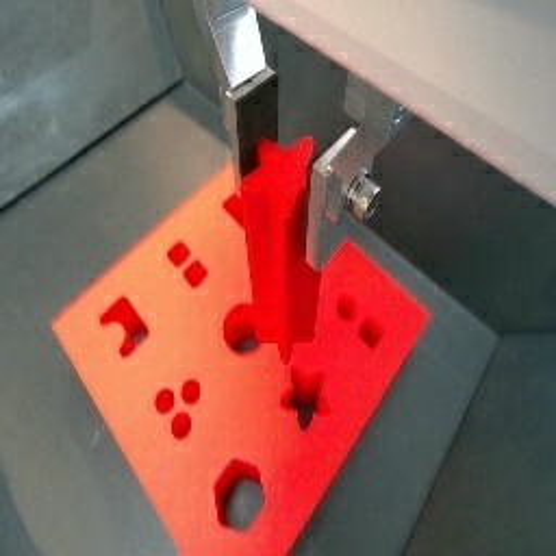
### distance from camera to pixel (166, 329)? Round it. Write numbers in words.
twenty-eight centimetres

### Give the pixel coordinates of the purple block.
purple block not found

### Estimate how far pixel (135, 494) lies from pixel (491, 226) in the physical scene. Round it. Write numbers in words.
thirty-five centimetres

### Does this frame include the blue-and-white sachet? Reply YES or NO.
NO

